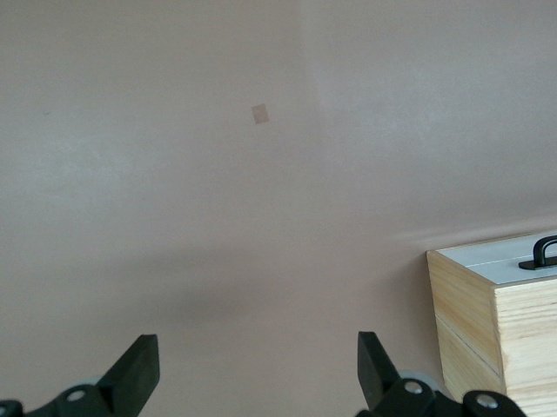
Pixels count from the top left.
how much do we shift the wrist sideways to center the fingers on the handle
In cm, please. No need to be exact. Say it as you would aloud.
right thirty-three centimetres
Would the gripper still be short of the handle after advancing 49 centimetres in the direction it points?
nope
